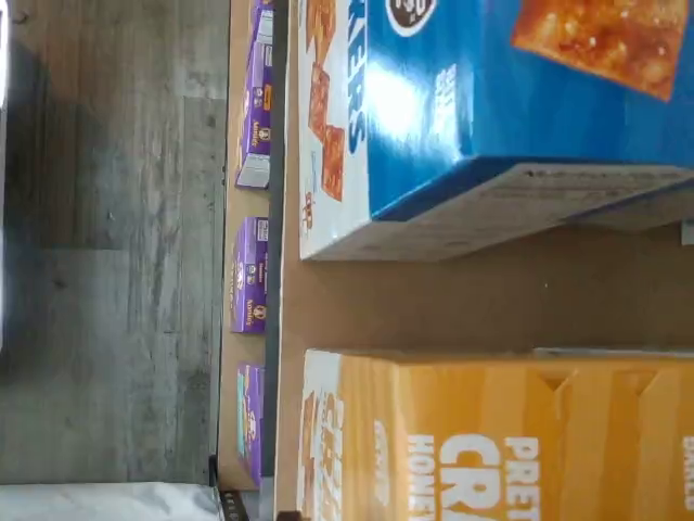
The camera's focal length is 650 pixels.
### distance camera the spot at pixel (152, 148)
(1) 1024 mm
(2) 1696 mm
(1) 1024 mm

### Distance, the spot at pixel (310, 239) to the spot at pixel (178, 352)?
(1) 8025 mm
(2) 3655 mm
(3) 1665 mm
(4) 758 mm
(4) 758 mm

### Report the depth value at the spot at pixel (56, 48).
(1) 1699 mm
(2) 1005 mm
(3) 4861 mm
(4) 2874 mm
(2) 1005 mm

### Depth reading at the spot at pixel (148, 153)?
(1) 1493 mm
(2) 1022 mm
(2) 1022 mm

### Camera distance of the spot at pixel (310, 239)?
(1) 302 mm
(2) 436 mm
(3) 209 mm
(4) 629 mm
(1) 302 mm

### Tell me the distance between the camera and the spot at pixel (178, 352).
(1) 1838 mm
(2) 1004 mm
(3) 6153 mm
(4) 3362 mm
(2) 1004 mm

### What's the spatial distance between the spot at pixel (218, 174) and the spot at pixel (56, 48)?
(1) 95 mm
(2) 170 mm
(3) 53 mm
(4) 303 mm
(4) 303 mm

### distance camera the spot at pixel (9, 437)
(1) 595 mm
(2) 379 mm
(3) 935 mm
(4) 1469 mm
(3) 935 mm

